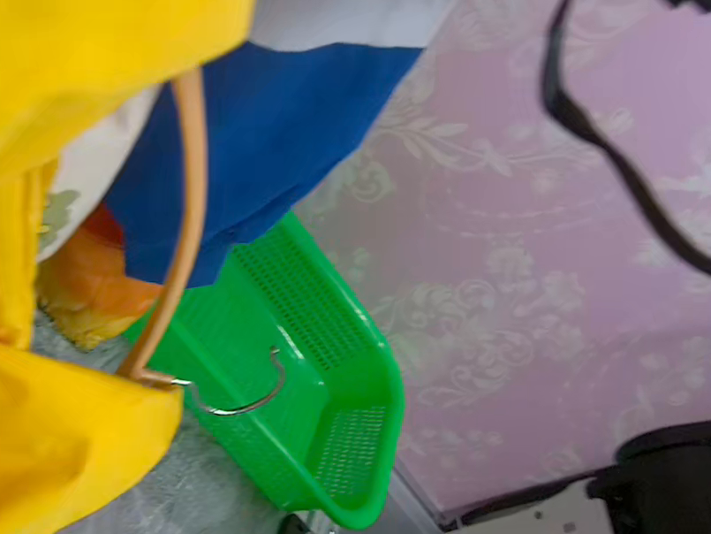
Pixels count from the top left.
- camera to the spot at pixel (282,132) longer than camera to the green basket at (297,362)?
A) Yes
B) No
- B
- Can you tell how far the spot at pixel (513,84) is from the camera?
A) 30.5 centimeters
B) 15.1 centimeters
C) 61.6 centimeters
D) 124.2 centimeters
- C
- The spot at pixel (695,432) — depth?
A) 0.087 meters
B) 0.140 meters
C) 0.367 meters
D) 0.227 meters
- C
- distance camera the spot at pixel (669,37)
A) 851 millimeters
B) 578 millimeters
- B
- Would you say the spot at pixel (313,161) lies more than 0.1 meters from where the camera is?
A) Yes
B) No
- A
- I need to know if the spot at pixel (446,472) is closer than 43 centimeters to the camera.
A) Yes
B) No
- B
